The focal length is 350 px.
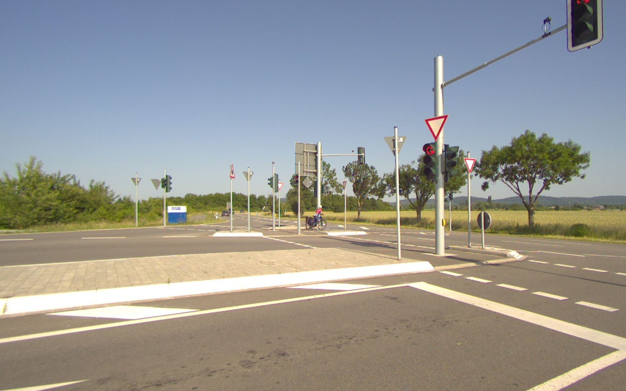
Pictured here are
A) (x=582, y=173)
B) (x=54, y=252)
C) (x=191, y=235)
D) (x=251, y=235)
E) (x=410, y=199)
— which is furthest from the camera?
(x=410, y=199)

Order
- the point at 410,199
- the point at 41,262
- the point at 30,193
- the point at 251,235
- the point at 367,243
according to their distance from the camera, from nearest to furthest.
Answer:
the point at 41,262 → the point at 367,243 → the point at 251,235 → the point at 30,193 → the point at 410,199

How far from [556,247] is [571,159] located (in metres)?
24.8

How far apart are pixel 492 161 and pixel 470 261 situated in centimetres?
2853

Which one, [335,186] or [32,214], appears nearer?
[32,214]

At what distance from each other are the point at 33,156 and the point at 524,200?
4319cm

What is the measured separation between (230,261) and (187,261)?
0.91 m

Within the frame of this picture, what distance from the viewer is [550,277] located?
24.3 feet

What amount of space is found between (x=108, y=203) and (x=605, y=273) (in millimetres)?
39969

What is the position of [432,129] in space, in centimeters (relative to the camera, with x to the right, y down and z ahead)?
(379, -200, 1123)

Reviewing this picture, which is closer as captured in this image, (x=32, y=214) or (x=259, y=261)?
(x=259, y=261)

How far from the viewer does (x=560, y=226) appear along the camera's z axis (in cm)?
3139

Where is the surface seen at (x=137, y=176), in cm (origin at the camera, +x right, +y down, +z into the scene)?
(-1071, -107, 2135)

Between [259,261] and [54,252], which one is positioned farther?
[54,252]

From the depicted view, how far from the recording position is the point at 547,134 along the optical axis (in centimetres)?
3188

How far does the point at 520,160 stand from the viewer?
107ft

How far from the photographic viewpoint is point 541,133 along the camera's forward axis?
32.3 meters

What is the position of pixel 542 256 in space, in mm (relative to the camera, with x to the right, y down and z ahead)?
(6818, 1757, 10452)

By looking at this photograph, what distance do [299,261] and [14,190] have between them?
120 ft

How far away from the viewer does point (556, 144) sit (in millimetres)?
32331

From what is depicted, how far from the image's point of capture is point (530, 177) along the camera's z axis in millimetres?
33715

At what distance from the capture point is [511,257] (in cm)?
1029

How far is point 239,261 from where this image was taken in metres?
7.67
